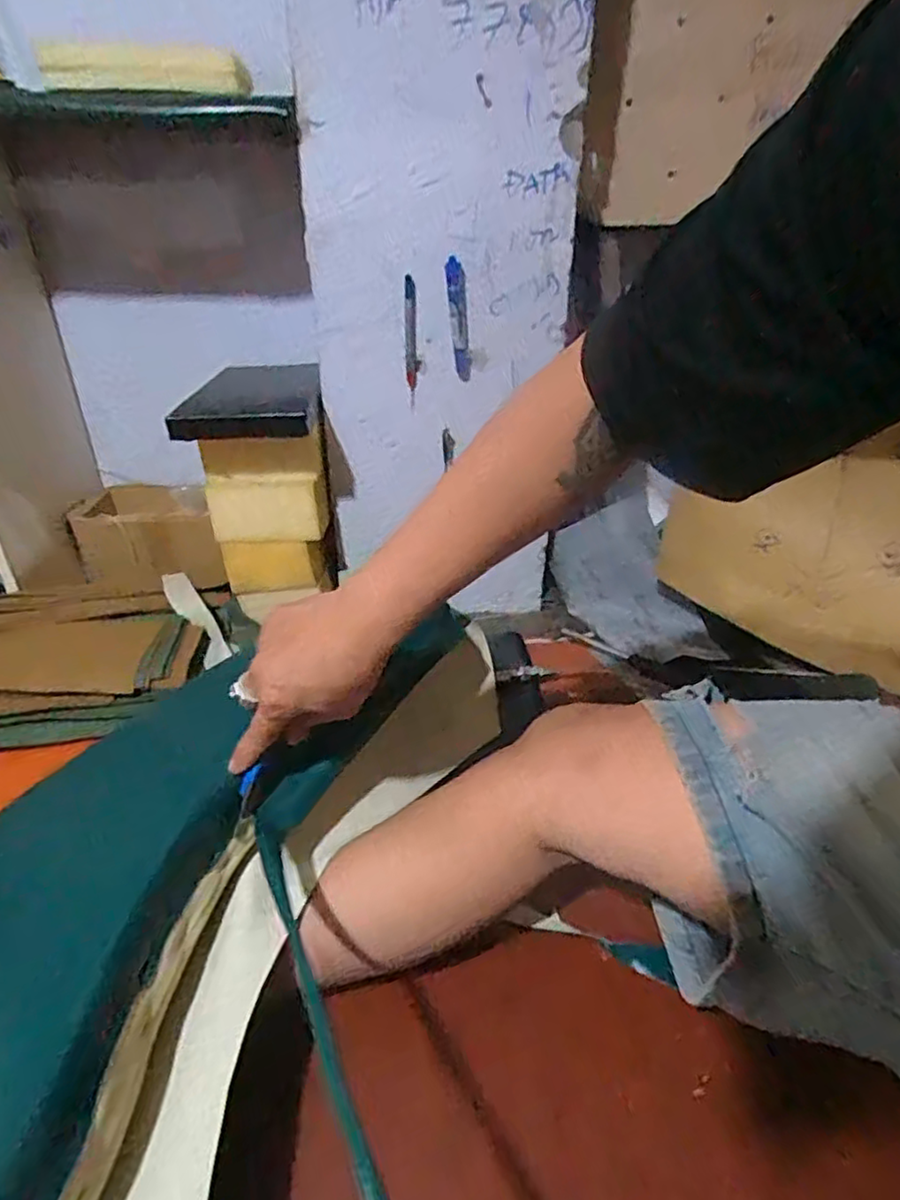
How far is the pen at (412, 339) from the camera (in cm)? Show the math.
Edges: (405, 275), (413, 405)
True size parallel to the image plane ~ 16.7 cm
Size in the image = sqrt((413 - 405)**2 + (405 - 275)**2) = 130 px
Focal length ~ 660 px
Distance from the camera = focal length * true size / size in the image = 660 * 16.7 / 130 = 84.8 cm
